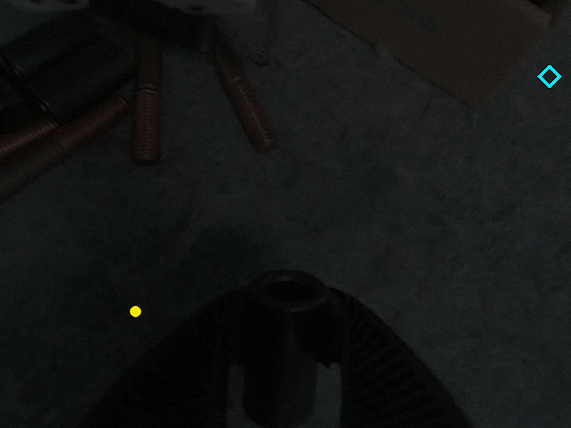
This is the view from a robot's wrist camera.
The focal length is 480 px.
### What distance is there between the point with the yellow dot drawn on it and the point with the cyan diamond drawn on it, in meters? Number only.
0.207

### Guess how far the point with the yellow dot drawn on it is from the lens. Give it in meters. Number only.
0.156

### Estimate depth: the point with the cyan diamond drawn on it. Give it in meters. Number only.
0.221

